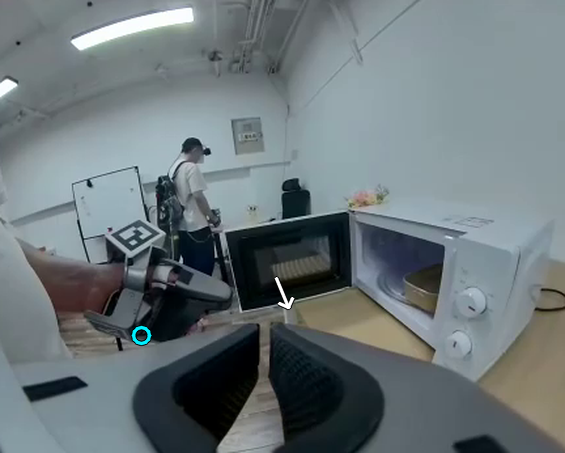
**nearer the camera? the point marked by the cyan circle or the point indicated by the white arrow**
the point marked by the cyan circle

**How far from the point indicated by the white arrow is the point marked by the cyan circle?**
The distance is about 71.1 centimetres.

